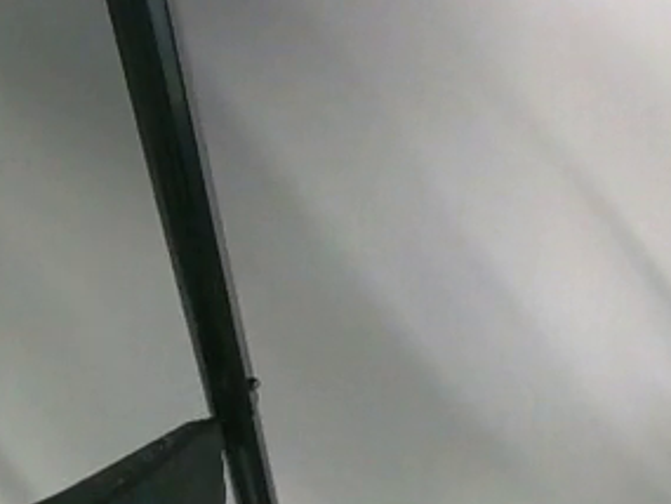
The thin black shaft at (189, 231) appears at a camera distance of 124 millimeters.
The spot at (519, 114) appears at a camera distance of 440 millimeters.
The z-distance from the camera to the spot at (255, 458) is 143 millimeters.
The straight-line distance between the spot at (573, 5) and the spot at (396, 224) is 212 millimeters.
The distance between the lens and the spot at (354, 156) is 379 millimeters.
